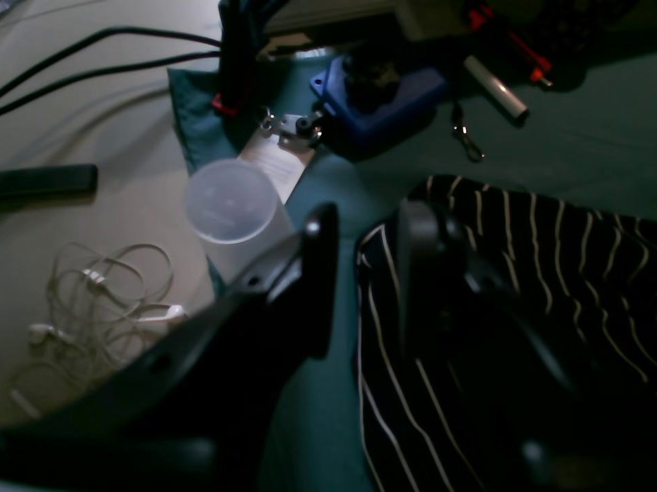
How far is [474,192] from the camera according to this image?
0.359 m

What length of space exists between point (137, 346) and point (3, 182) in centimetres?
21.1

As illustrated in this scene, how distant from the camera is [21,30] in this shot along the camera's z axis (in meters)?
0.463

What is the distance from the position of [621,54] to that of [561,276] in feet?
1.067

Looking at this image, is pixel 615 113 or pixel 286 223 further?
pixel 615 113

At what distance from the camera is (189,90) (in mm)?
408

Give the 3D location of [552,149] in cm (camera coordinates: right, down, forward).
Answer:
(25.5, -11.1, 39.4)

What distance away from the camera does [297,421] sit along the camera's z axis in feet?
1.052

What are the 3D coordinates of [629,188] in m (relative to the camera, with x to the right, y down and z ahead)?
(0.335, -0.064, 0.374)

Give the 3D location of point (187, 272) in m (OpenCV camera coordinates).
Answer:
(-0.129, 0.025, 0.367)

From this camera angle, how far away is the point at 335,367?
13.21 inches

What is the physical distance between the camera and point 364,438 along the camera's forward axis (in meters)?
0.312

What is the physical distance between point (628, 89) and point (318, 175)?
15.72 inches

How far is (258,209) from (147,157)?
22.3 centimetres

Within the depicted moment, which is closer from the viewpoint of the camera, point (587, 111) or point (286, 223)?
point (286, 223)

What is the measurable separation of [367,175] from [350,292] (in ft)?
0.412

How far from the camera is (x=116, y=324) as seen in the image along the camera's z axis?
0.355 metres

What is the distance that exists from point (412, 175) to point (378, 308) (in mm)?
150

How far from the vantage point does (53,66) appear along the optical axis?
445mm

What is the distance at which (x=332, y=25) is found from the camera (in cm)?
46.0

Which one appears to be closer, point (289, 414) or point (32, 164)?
point (289, 414)
